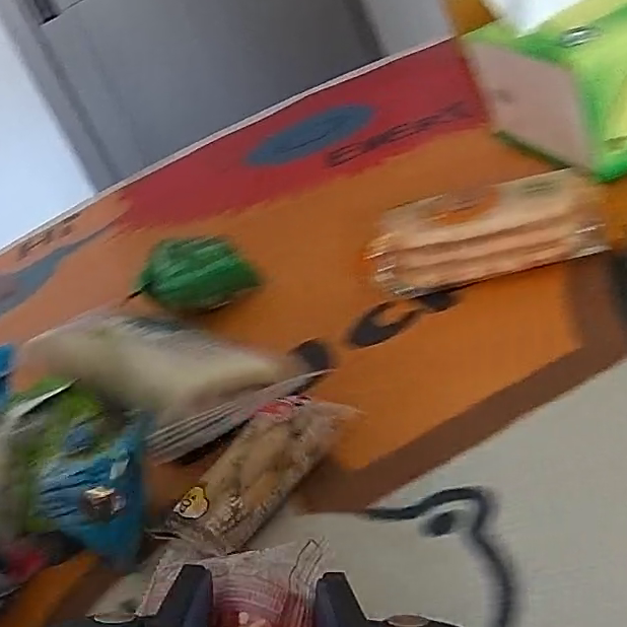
Measured across, the green snack seen at (x=202, y=274) comes to 33 mm.
The longest visible dimension of the green snack seen at (x=202, y=274) is 51 mm.
From the viewpoint of this photo, the green snack seen at (x=202, y=274) is 320 mm away.
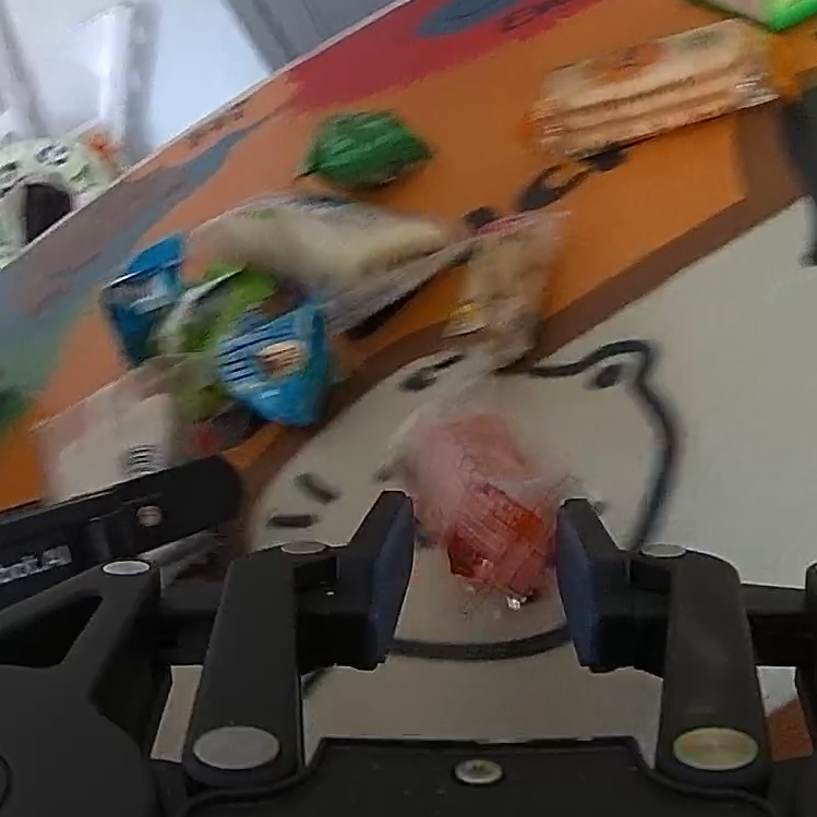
From the viewpoint of this photo, the small beige snack seen at (x=700, y=74) is 265 mm away.
